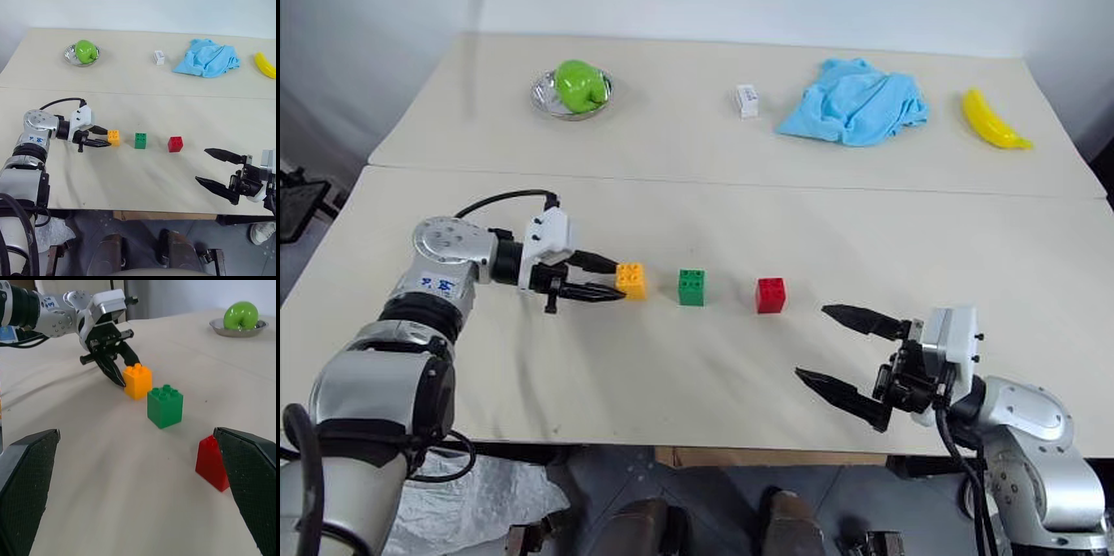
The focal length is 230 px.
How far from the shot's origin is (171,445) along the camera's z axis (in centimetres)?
25.1

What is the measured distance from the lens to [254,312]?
1.805ft

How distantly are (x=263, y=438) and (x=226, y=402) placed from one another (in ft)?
0.813

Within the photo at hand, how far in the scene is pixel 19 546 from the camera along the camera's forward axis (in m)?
0.062

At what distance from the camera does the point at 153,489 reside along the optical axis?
0.665 feet

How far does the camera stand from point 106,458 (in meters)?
0.236

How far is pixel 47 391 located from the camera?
0.369 metres

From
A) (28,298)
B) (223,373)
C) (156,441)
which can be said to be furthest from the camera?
(223,373)

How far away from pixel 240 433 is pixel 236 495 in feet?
0.078

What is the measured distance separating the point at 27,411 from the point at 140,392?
16.7cm

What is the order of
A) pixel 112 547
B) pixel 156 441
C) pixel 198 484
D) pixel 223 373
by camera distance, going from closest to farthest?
1. pixel 112 547
2. pixel 198 484
3. pixel 156 441
4. pixel 223 373

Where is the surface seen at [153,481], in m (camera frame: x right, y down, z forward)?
(0.014, 0.058, 0.210)

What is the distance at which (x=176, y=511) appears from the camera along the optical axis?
18.4 centimetres

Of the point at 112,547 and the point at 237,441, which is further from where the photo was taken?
the point at 112,547

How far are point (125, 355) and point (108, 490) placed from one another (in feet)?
0.819

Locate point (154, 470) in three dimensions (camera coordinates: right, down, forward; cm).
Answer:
(1.6, 5.1, 22.1)

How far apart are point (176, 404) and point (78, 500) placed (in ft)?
0.496

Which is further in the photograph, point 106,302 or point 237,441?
point 106,302

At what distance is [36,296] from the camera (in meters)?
0.332

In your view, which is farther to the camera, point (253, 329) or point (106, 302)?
point (253, 329)

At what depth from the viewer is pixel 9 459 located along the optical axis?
0.222 feet

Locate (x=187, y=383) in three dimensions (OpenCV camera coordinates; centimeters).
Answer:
(7.9, -5.5, 37.0)

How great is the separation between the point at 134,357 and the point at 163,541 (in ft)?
0.949
